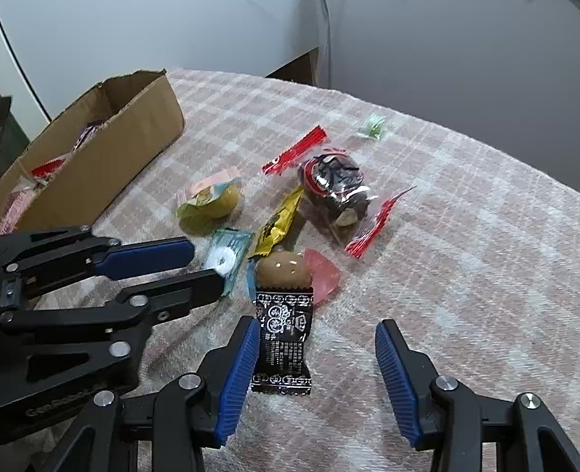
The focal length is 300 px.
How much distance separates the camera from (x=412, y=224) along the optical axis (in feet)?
0.541

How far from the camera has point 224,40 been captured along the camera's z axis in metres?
0.464

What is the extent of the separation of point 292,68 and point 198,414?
81.6cm

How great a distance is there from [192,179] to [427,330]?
0.193 m

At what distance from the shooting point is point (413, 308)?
13.8 centimetres

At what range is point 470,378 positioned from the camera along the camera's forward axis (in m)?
0.111

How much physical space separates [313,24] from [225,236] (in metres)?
0.686

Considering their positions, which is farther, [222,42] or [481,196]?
[222,42]

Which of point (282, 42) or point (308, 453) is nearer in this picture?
point (308, 453)

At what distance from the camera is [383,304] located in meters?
0.142

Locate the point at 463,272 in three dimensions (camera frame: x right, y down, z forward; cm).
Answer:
(9.4, 1.9, 14.2)

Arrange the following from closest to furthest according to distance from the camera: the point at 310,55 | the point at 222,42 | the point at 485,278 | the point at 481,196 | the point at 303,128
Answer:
the point at 485,278
the point at 481,196
the point at 303,128
the point at 222,42
the point at 310,55

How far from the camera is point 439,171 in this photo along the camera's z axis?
0.186 m

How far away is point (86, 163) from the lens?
0.609ft

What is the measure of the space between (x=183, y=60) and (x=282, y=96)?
28.7 centimetres

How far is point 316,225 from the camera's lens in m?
0.176

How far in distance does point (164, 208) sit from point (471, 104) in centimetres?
63.4

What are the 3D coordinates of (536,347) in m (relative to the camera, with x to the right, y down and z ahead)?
(0.128, 0.057, 0.108)

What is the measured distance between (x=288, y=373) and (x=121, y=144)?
212mm

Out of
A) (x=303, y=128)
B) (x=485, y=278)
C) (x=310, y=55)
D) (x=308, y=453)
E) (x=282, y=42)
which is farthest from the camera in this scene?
(x=310, y=55)

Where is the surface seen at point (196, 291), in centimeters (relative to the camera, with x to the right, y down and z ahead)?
(-4.6, 2.6, 13.9)

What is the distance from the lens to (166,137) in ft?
0.823

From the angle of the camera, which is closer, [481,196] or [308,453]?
[308,453]
